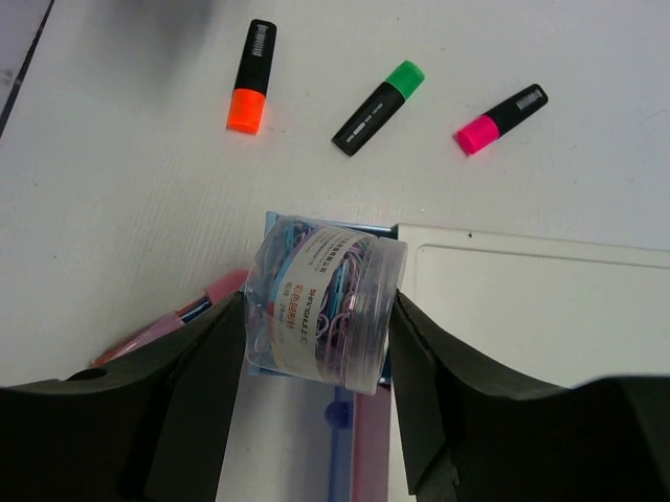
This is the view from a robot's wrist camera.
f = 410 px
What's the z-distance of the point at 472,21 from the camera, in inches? 16.2in.
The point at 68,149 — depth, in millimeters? 330mm.
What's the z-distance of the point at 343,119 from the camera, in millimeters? 373mm.
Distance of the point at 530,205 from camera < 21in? Yes.
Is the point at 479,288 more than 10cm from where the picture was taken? Yes.
